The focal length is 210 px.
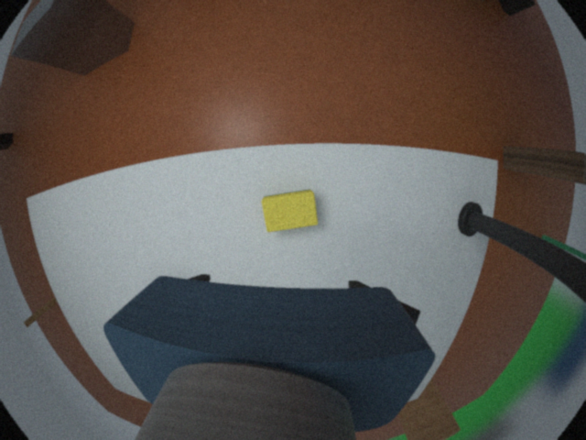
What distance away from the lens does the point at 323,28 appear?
2.641ft

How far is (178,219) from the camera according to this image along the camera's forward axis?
1.331 feet

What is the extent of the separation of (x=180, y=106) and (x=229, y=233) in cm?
90.0

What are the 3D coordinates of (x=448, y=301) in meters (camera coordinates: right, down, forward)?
(0.470, 0.245, 0.495)

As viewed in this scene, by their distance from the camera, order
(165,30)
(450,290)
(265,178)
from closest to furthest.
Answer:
1. (265,178)
2. (450,290)
3. (165,30)

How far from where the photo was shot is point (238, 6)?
74.1 centimetres

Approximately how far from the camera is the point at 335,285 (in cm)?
45.6

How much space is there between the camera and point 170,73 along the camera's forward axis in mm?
836

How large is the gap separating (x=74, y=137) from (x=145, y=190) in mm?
1423

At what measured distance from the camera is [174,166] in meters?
0.38

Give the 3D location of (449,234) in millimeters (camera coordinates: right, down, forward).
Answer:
(392, 36, 436)

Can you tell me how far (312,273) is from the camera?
0.45 meters

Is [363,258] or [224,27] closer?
[363,258]

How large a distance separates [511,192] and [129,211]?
2.26 metres

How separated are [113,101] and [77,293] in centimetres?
111.9

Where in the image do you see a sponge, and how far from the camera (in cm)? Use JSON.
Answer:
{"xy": [289, 210], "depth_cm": 36.7}

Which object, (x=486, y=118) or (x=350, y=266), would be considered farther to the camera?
(x=486, y=118)

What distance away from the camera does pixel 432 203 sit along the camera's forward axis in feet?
1.36
